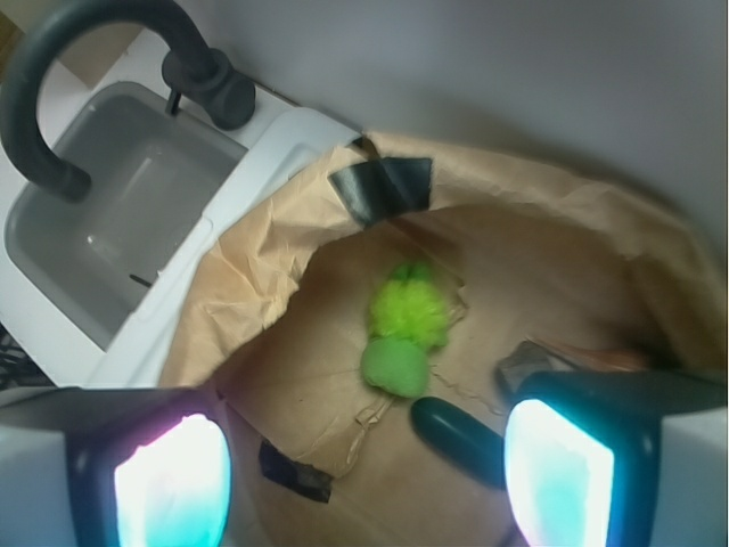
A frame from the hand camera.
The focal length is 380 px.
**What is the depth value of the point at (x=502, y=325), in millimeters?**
242 millimeters

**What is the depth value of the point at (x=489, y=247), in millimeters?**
244 millimeters

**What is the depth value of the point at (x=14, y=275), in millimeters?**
330 millimeters

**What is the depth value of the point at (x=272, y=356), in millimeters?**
254 millimeters

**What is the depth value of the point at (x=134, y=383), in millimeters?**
264 millimeters

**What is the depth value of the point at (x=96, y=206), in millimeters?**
385 millimeters

